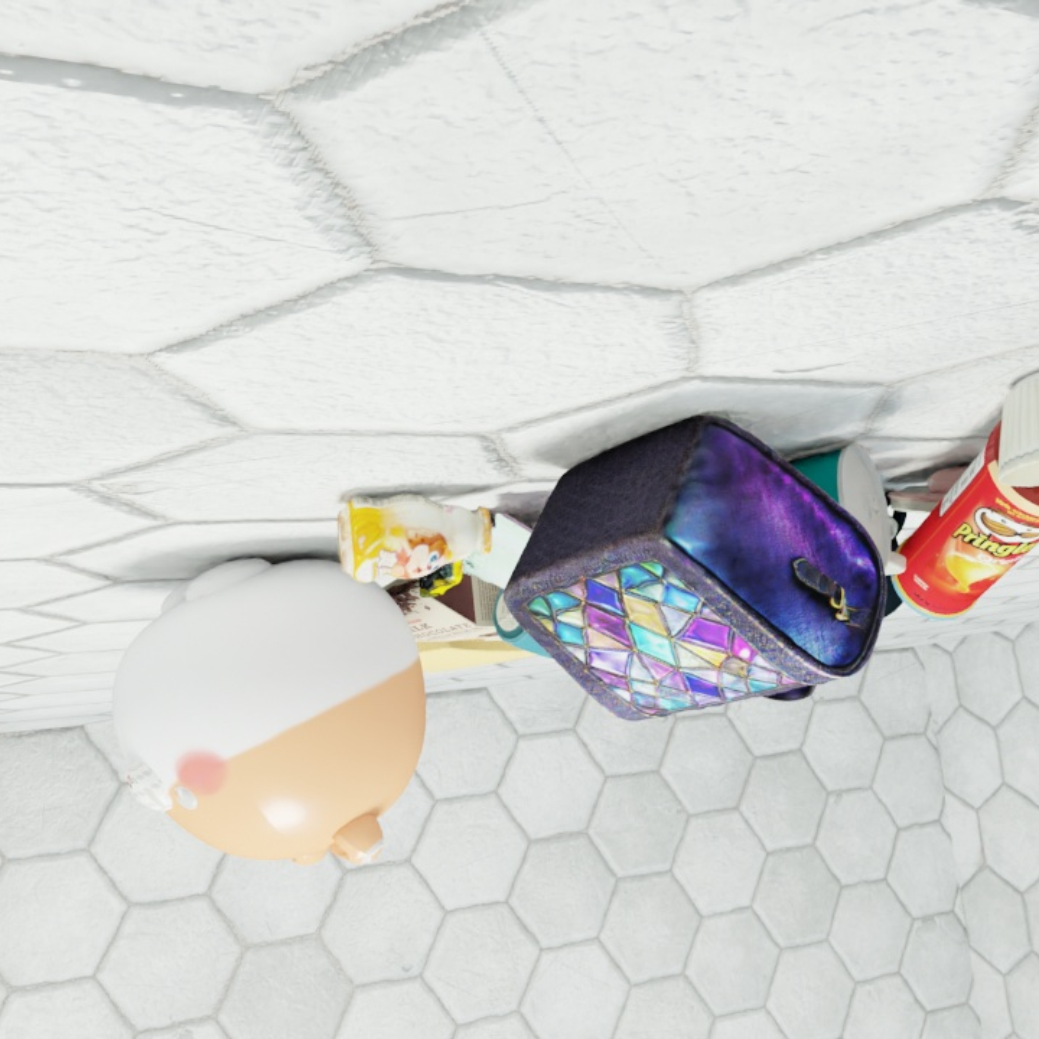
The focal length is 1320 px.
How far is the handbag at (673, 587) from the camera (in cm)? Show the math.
Edge pixels: (504, 587), (887, 587)
True span ≈ 26.5 cm
Span in the image = 887 - 504 = 383 px
Depth = focal length · true span / span in the image = 1320 · 26.5 / 383 = 91.3 cm
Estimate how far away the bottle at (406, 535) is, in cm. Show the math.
Edge pixels: (338, 542), (491, 531)
True span ≈ 11.2 cm
Span in the image = √((491 - 338)² + (542 - 531)²) = 153 px
Depth = focal length · true span / span in the image = 1320 · 11.2 / 153 = 96.6 cm
